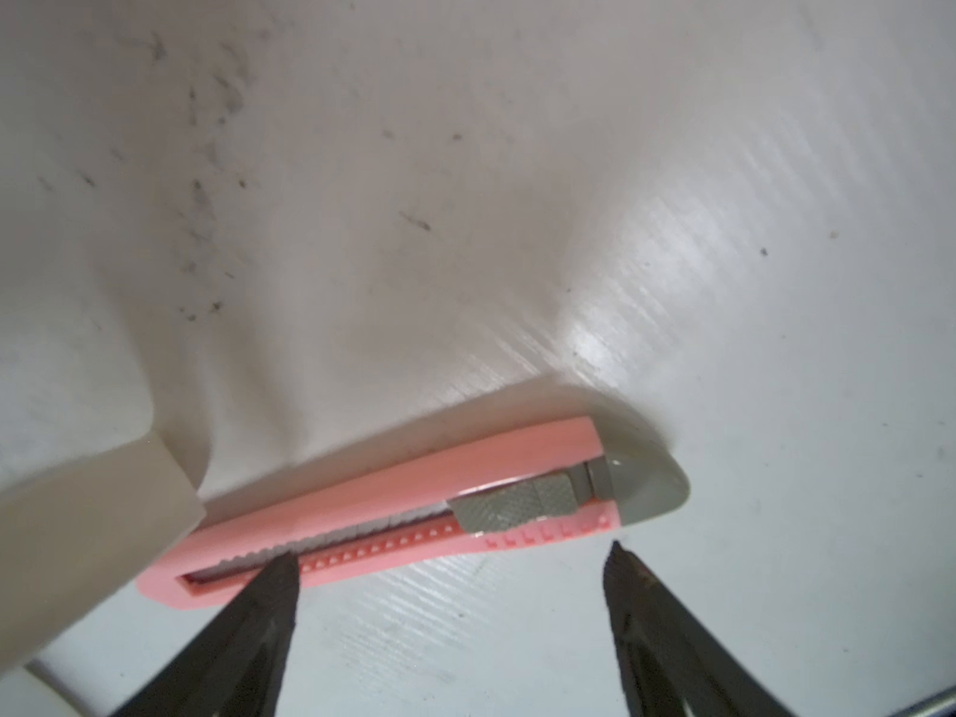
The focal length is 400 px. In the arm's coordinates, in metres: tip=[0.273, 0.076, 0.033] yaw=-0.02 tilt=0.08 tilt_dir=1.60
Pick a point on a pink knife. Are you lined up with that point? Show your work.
Pink knife: at (391, 515)
Going straight down, the gripper lands at: (447, 536)
Error right in the image ≈ -0.016 m
Error up in the image ≈ 0.003 m
Image right, in the arm's axes = (cos(yaw), sin(yaw)) = (cos(-0.02), sin(-0.02)) = (1.000, -0.020)
Image up, in the arm's axes = (-sin(yaw), cos(yaw)) = (0.020, 1.000)
Move = error right × image right + error up × image up = -0.016 × (1.000, -0.020) + 0.003 × (0.020, 1.000) = (-0.016, 0.003) m
Target = tip + move = (0.273, 0.076) + (-0.016, 0.003) = (0.257, 0.079) m
Length of the move = √((-0.016)² + 0.003²) = 0.016 m
Lined up (within 0.02 m)? 0.016 < 0.02, so yes
